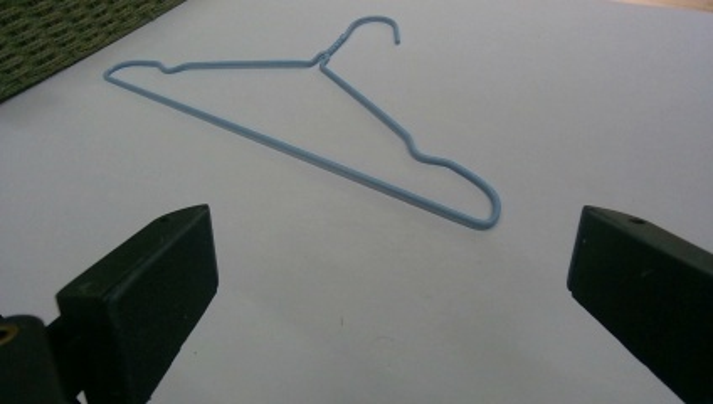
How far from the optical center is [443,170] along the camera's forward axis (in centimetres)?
24.9

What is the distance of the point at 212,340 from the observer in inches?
7.59

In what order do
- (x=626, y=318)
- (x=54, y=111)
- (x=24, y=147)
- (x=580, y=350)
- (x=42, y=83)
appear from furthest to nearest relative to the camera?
(x=42, y=83) > (x=54, y=111) > (x=24, y=147) > (x=580, y=350) > (x=626, y=318)

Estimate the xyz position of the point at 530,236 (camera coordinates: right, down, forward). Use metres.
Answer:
(0.102, 0.020, 0.212)

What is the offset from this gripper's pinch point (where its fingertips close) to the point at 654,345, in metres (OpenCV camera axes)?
(0.051, 0.022, -0.039)

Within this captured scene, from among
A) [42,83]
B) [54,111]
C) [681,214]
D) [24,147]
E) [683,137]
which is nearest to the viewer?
[681,214]

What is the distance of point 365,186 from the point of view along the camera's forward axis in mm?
248

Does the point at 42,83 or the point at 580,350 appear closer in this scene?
the point at 580,350

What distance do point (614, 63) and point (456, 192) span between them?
0.195 m

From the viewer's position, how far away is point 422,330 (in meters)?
0.186

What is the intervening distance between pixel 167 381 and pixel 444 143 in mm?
222

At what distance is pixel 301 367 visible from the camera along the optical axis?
180 mm

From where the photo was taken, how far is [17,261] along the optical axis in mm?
236

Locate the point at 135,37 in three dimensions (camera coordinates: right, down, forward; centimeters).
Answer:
(-24.8, -18.4, 40.9)

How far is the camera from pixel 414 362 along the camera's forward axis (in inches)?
6.96

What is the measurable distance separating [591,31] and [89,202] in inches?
17.34

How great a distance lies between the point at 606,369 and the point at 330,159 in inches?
7.83

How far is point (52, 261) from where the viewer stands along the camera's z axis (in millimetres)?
234

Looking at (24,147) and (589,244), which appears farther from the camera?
(24,147)

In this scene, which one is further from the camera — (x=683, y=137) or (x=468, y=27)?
(x=468, y=27)

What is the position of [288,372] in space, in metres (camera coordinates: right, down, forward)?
(-0.033, 0.084, 0.180)

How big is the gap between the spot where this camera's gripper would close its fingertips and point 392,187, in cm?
13.3

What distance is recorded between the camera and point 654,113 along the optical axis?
26.2cm

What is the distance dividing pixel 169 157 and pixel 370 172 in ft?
0.523

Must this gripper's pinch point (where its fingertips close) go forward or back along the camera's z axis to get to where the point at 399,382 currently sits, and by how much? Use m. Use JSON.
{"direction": "forward", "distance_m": 0.060}

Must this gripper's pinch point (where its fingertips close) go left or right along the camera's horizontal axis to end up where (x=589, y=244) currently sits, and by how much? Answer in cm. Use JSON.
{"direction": "right", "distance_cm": 4.7}

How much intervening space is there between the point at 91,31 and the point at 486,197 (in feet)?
1.424
